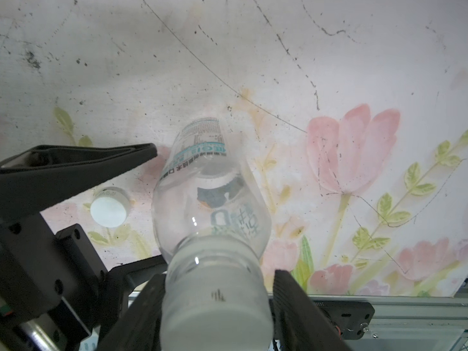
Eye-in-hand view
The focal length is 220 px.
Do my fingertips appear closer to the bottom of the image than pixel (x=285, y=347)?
No.

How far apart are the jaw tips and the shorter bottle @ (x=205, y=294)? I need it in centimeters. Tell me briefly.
Distance from the fingertips to the shorter bottle @ (x=205, y=294): 2.5 cm.

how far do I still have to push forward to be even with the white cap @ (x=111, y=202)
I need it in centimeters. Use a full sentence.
The remaining forward travel before the fingers are even with the white cap @ (x=111, y=202) is 12.8 cm.

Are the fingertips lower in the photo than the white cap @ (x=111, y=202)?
Yes.

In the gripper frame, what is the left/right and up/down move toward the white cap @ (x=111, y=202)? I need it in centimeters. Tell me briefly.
You'd move 11.9 cm left and 5.6 cm down.

